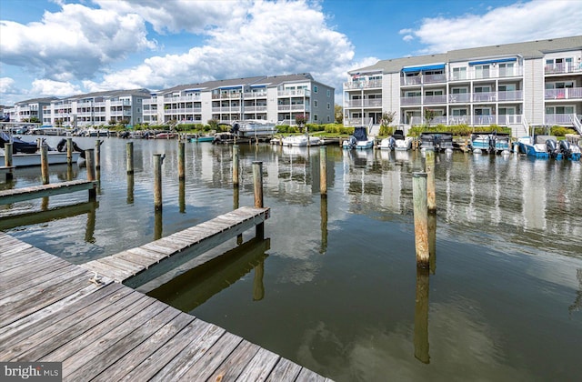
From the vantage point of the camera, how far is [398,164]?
29.6m

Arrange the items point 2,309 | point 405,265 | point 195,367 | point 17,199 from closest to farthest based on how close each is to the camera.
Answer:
1. point 195,367
2. point 2,309
3. point 405,265
4. point 17,199

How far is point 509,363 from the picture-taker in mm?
5164

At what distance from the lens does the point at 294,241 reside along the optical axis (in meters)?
10.7

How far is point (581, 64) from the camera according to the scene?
4241cm

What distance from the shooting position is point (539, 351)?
543cm

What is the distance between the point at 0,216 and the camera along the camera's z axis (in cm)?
1356

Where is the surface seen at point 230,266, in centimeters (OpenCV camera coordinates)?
(-151, 187, 889)

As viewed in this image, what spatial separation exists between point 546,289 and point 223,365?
7.01 meters

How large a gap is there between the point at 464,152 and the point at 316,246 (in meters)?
34.3

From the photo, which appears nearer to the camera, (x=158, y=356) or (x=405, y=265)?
(x=158, y=356)

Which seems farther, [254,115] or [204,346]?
[254,115]

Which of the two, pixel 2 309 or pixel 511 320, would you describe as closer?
pixel 2 309

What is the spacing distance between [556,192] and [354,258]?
13.9 meters

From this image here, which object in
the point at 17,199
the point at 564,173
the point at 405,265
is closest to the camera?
the point at 405,265

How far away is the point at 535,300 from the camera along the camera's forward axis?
273 inches

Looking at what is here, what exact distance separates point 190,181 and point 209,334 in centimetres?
1829

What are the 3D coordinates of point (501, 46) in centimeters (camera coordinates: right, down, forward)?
(3139, -2149, 5316)

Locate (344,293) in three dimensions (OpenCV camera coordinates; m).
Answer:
(1.09, 2.09, 7.30)

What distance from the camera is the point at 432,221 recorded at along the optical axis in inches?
471

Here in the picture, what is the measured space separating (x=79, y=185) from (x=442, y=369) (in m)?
15.7

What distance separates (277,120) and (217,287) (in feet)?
225

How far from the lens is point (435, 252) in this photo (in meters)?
9.49
